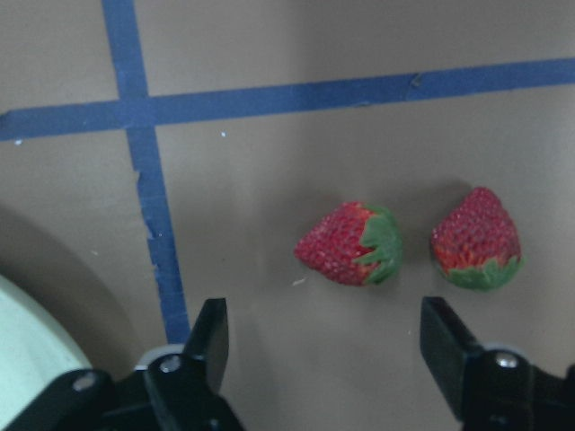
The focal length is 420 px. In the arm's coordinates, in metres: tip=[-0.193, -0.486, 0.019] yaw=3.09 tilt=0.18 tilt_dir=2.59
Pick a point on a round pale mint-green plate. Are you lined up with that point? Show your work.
Round pale mint-green plate: pixel (39, 350)
Spot straight below the gripper: (316, 295)
Offset right in the image ≈ -0.104 m
Offset up in the image ≈ -0.004 m
Image right, in the arm's axes = (cos(yaw), sin(yaw)) = (cos(3.09), sin(3.09)) = (-0.999, 0.052)
Image up, in the arm's axes = (-sin(yaw), cos(yaw)) = (-0.052, -0.999)
Move = offset right × image right + offset up × image up = -0.104 × (-0.999, 0.052) + (-0.004) × (-0.052, -0.999) = (0.104, -0.001) m
Target = tip + move = (-0.193, -0.486) + (0.104, -0.001) = (-0.089, -0.487) m
Distance to move = √(0.104² + (-0.001)²) = 0.104 m
Lined up (within 0.02 m)? 0.104 ≥ 0.02, so no
